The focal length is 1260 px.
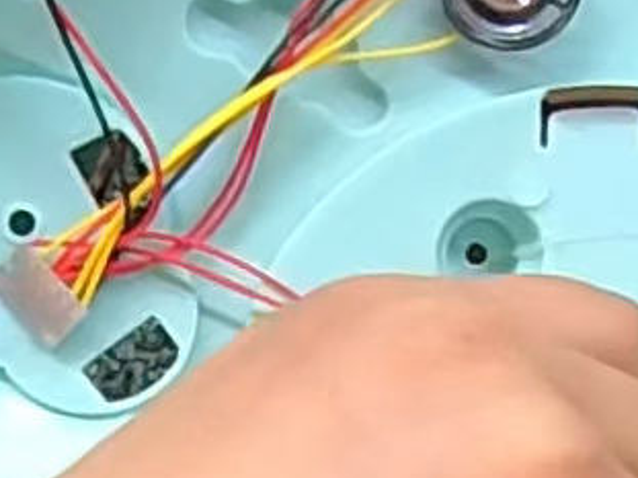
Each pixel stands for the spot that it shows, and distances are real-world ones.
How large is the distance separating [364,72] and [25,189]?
0.223ft

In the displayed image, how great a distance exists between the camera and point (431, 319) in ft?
0.53

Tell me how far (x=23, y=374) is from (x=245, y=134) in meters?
0.06

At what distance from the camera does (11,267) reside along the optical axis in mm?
240

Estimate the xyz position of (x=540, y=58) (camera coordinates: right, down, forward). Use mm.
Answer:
(43, -35, 244)

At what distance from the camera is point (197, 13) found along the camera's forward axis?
0.25m

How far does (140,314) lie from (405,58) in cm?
7.1

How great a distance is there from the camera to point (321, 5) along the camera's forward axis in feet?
0.79

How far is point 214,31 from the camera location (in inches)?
9.74

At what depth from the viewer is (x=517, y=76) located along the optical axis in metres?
0.25

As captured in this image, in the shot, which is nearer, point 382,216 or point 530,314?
point 530,314

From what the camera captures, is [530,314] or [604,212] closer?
[530,314]

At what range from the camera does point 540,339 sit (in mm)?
168

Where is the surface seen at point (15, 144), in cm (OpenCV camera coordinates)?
(-5.6, -1.7, 24.2)

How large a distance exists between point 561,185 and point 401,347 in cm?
9.5

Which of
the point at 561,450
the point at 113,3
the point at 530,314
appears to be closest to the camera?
the point at 561,450

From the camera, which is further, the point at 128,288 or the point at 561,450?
the point at 128,288

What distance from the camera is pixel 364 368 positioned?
160mm

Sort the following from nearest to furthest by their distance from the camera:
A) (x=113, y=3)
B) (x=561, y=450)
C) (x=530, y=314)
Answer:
(x=561, y=450) < (x=530, y=314) < (x=113, y=3)

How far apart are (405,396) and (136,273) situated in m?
0.10

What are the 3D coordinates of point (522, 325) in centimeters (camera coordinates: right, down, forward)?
(2.7, 1.2, 16.8)

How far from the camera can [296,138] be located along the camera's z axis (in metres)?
0.25

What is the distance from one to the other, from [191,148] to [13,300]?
0.143 feet
